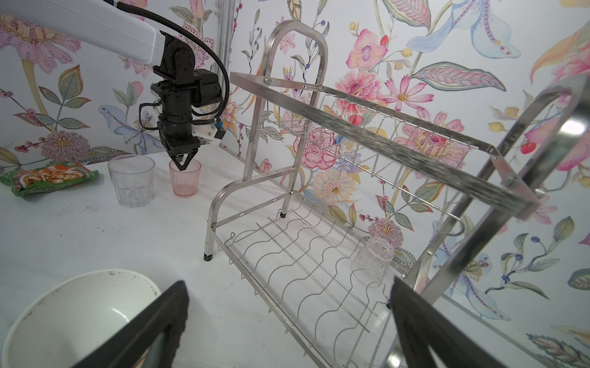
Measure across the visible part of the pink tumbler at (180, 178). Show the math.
Physical size ~ 6.6 cm
Edges: (170, 178), (198, 178)
Size in the image = 198 - 170 = 28 px
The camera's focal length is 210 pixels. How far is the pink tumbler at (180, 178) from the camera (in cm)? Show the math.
Distance = focal length * physical size / size in the image = 210 * 6.6 / 28 = 49.5 cm
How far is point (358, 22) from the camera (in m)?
0.514
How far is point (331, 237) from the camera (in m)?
0.561
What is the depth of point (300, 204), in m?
0.655
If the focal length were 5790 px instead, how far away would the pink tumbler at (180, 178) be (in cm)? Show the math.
Distance = focal length * physical size / size in the image = 5790 * 6.6 / 28 = 1364.8 cm
